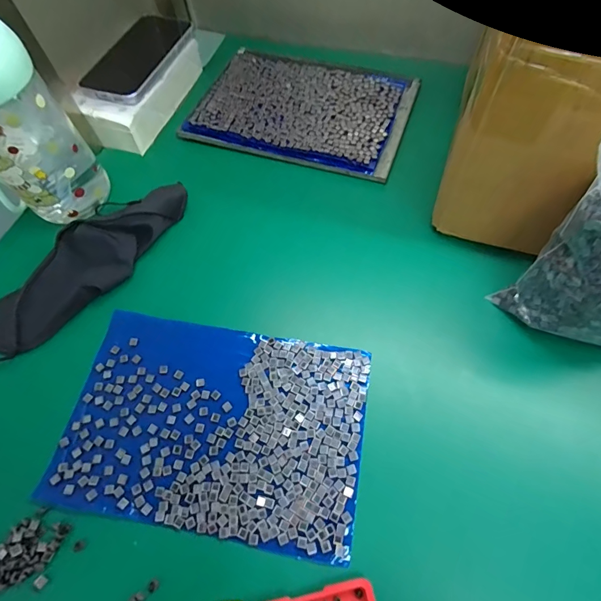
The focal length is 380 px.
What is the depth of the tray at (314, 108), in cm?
45.7
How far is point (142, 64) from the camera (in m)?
0.45
